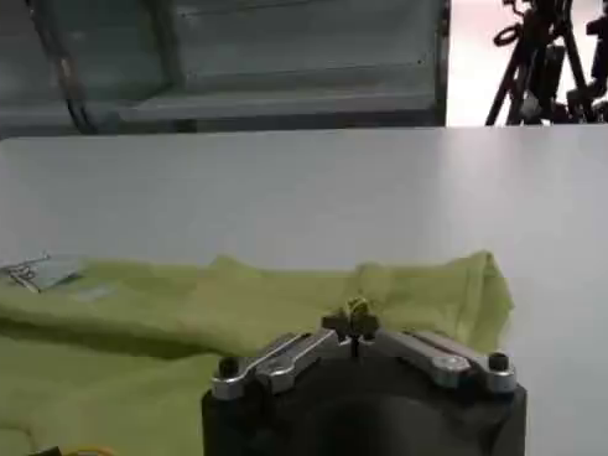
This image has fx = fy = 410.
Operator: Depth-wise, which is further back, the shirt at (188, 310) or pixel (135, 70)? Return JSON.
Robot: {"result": "pixel (135, 70)"}
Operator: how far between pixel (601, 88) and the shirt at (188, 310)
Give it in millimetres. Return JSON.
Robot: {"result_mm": 1118}
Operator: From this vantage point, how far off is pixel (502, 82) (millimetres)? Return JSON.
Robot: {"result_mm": 1149}
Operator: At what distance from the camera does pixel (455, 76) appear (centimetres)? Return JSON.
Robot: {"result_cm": 126.2}
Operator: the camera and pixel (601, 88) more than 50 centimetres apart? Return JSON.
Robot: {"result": true}
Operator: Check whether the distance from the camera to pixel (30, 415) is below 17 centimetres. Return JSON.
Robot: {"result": false}
